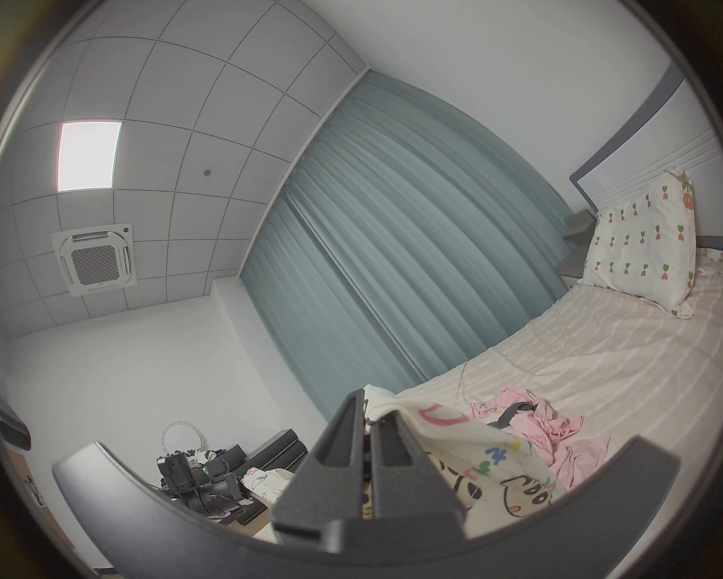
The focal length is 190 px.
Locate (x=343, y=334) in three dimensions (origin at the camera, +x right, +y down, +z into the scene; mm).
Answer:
(-173, 455, 1944)

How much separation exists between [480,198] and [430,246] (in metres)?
0.510

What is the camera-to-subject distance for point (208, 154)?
123.6cm

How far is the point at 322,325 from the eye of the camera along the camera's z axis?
2.083 meters

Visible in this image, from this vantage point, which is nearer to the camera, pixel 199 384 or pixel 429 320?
pixel 429 320

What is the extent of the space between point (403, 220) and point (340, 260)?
0.690 meters

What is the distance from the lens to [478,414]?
58.8 cm

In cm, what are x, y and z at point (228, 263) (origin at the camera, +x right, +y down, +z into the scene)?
(-197.2, -39.3, 253.4)

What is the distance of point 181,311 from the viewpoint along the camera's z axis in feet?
7.361

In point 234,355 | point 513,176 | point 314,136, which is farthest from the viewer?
point 234,355

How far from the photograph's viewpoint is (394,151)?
1.402 meters

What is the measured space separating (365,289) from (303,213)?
3.534 ft

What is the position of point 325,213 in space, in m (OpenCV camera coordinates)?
(-0.357, -0.752, 1.844)

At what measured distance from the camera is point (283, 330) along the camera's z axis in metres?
2.469

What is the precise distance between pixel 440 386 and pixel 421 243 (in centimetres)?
100.9

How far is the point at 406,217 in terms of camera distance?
1454 mm

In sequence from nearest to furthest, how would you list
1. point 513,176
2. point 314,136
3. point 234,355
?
point 513,176, point 314,136, point 234,355

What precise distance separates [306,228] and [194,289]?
2.080 m

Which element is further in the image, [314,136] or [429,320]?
[314,136]

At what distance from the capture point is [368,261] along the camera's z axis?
168.3 centimetres

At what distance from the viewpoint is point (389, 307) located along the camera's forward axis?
1.643 meters

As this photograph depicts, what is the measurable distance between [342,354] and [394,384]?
628mm
